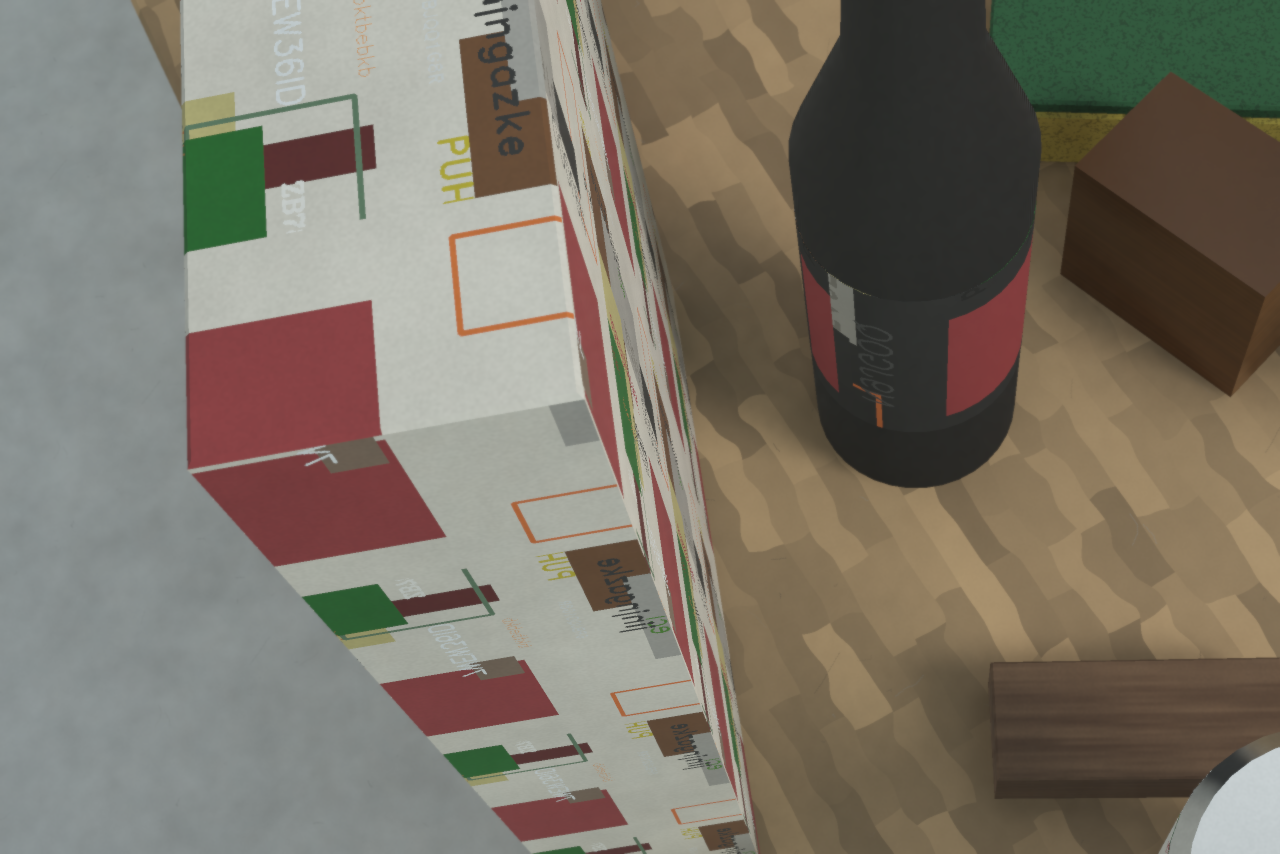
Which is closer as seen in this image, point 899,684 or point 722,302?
point 899,684

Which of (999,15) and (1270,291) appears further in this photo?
(999,15)

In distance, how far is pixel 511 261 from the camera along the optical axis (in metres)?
0.245

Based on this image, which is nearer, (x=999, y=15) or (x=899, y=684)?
(x=899, y=684)

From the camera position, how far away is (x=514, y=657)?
12.63 inches

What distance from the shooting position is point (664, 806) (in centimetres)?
42.6

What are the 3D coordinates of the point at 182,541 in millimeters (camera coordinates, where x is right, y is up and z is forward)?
(-322, -81, 1274)

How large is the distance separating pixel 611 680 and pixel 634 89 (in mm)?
326

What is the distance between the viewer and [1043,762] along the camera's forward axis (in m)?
0.482

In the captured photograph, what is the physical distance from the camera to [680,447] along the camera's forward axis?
0.458m

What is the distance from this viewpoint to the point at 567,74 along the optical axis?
0.304 meters

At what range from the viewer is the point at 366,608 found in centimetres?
29.1

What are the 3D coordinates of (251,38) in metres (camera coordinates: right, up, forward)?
(-0.058, 0.058, 0.269)

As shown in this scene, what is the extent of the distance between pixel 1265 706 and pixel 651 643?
230mm

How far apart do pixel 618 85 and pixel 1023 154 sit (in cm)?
10.9

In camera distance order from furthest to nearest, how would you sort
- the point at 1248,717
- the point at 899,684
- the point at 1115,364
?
the point at 1115,364, the point at 899,684, the point at 1248,717

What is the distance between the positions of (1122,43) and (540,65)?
0.349m

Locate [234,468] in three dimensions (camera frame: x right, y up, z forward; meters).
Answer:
(-0.054, -0.006, 0.241)

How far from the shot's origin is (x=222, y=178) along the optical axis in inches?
10.17

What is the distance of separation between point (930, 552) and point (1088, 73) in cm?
15.7

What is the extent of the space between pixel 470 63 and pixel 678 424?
8.52 inches

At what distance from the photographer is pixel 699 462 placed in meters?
0.556

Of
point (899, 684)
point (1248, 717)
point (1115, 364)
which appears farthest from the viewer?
point (1115, 364)
